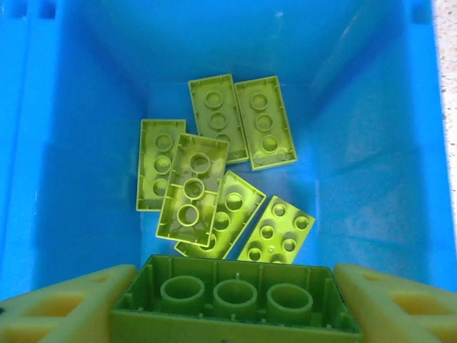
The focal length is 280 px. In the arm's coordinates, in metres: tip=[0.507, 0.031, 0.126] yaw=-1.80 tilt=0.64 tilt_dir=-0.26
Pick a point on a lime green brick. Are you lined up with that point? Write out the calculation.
Lime green brick: pixel (235, 289)
Spot straight below the gripper: (233, 278)
Gap right in the picture ~ 0.000 m
Gap up in the picture ~ -0.001 m
Picture right, in the arm's axes = (cos(yaw), sin(yaw)) = (cos(-1.80), sin(-1.80)) = (-0.227, -0.974)
Picture up, in the arm's axes = (-sin(yaw), cos(yaw)) = (0.974, -0.227)
Move = gap right * picture right + gap up * picture up = 0.000 * (-0.227, -0.974) + (-0.001) * (0.974, -0.227) = (-0.001, 0.000) m
Goal = tip + move = (0.507, 0.031) + (-0.001, 0.000) = (0.506, 0.031) m
Distance to move = sqrt((-0.001)**2 + 0.000**2) = 0.001 m
Lined up (within 0.02 m)? 0.001 < 0.02, so yes
